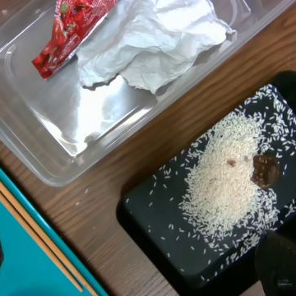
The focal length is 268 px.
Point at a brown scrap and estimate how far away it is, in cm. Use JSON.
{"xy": [265, 168], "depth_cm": 34.4}
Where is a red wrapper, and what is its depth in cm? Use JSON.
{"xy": [68, 33], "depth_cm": 28.8}
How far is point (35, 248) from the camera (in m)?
0.345
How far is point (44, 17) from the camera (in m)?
0.316
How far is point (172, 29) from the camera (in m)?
0.277
